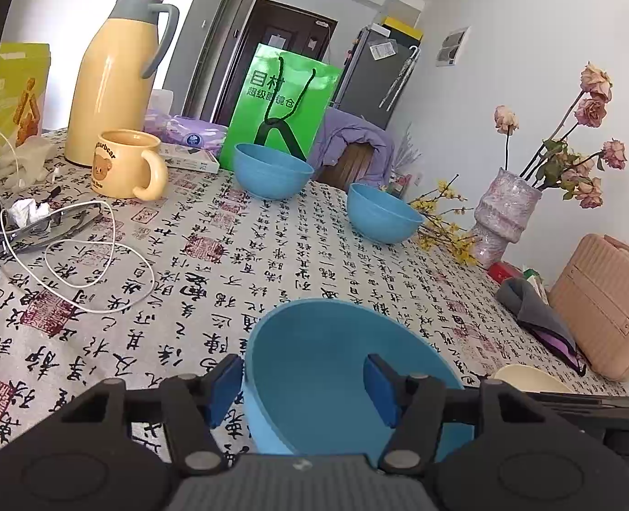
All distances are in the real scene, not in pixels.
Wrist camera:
range point <264, 66> to point <559, 175>: 671 mm
distance camera to point <348, 110>: 2956 mm
lens-to-point <360, 164> distance: 1277 mm
